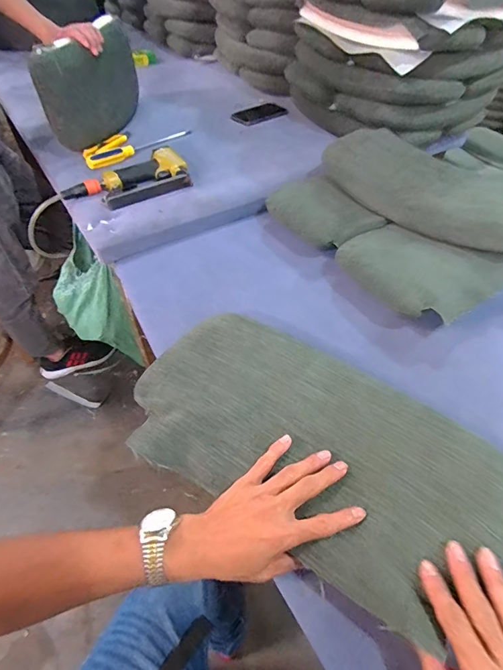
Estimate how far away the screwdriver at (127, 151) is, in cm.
92.1
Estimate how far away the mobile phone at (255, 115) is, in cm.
109.6
